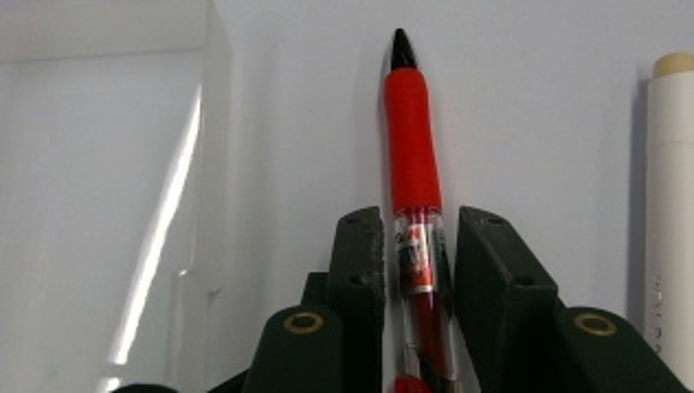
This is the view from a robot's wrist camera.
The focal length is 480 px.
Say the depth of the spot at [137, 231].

It's 120 mm away.

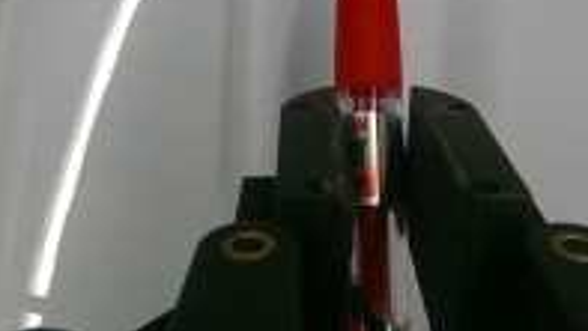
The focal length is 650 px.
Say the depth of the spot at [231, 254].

It's 69 mm away.

